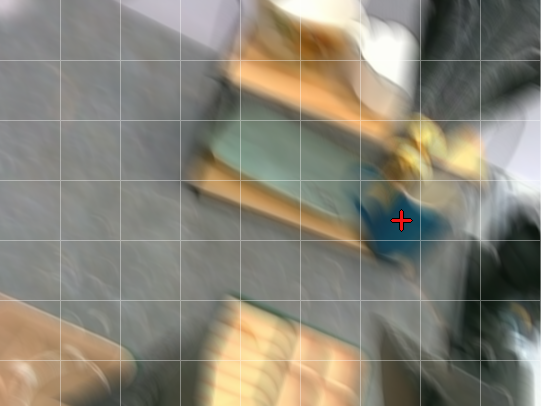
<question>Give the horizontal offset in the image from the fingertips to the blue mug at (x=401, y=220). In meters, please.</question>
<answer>right: 0.119</answer>
